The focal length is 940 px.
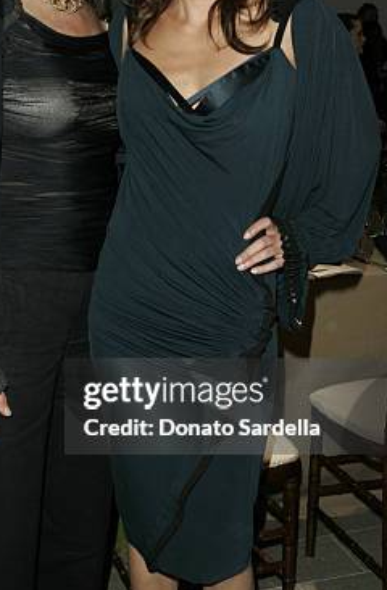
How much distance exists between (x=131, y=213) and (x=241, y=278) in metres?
0.21

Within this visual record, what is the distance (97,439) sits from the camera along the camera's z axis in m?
1.73

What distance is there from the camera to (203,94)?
1.47m

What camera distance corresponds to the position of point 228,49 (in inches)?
59.5

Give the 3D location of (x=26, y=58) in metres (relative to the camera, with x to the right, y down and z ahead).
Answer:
(-0.26, -0.37, 1.45)

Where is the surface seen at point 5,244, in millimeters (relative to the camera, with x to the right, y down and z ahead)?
(-304, -82, 1507)

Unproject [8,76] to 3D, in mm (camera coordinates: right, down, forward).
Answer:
(-287, -340, 1436)

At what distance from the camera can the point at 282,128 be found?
4.84 ft

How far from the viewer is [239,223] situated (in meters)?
1.52

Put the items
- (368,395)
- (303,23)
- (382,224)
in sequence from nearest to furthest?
(303,23), (368,395), (382,224)

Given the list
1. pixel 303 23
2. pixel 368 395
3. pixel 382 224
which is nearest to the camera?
pixel 303 23

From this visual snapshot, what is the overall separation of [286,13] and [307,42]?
59 millimetres

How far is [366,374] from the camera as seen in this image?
2.74 m

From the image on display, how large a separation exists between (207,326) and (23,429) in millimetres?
353

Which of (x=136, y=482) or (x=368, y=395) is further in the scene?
(x=368, y=395)

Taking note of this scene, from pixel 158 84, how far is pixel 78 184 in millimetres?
209

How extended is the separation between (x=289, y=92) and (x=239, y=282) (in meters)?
0.32

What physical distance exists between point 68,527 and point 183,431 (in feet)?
1.20

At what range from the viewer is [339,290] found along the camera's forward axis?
8.73 ft

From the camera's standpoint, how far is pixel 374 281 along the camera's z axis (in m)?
2.68

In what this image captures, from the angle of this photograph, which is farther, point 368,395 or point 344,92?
point 368,395

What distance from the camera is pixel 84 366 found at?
1.65 meters

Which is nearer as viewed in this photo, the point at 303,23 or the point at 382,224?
the point at 303,23
